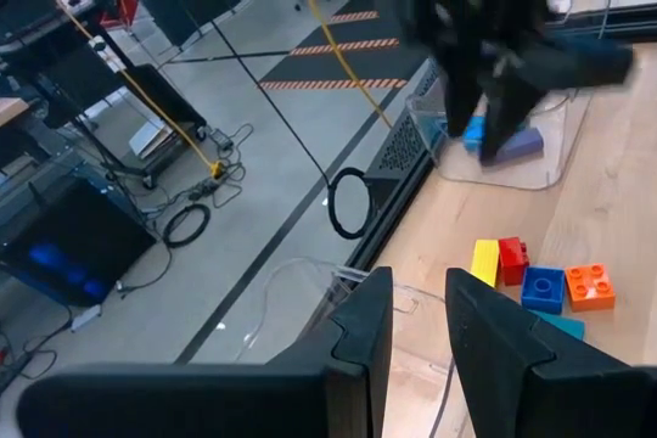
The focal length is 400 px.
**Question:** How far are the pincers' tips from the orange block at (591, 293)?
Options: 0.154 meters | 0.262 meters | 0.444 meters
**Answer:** 0.262 meters

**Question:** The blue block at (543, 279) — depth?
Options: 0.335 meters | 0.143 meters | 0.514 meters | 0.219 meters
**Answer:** 0.335 meters

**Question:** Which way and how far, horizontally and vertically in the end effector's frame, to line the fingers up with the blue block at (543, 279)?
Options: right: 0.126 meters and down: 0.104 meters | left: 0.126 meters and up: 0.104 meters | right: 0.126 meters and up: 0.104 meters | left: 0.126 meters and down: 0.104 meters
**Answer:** right: 0.126 meters and down: 0.104 meters

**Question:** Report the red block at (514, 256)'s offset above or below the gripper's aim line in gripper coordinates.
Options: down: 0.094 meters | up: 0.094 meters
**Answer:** down: 0.094 meters

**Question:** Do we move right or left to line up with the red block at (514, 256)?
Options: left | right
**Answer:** right

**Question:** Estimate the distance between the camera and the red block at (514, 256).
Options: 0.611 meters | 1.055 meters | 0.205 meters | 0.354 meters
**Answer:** 0.354 meters

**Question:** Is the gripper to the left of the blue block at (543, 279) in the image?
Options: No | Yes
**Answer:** Yes

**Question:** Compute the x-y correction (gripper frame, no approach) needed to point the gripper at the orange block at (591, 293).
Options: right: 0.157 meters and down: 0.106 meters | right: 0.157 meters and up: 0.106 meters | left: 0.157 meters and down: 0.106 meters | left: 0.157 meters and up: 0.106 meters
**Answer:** right: 0.157 meters and down: 0.106 meters

